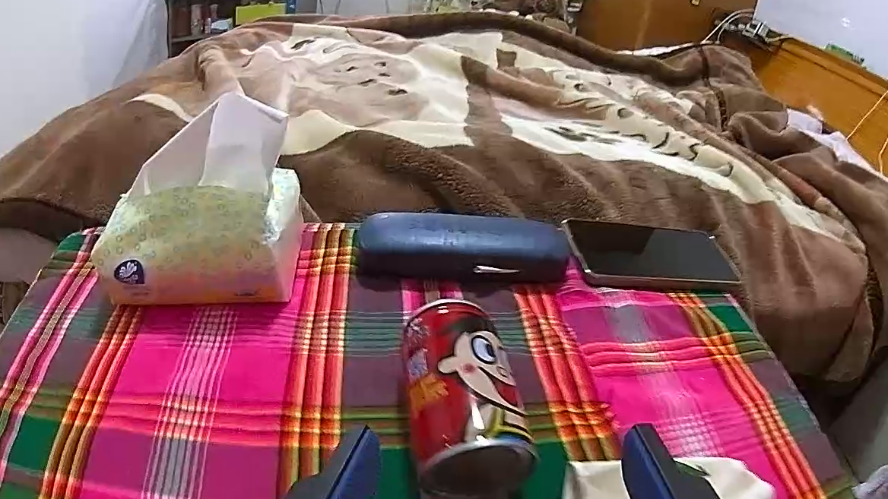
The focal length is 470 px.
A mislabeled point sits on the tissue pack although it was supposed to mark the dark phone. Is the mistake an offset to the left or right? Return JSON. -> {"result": "left"}
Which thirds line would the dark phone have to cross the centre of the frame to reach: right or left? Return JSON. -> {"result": "left"}
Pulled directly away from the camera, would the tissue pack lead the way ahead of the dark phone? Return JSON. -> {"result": "no"}
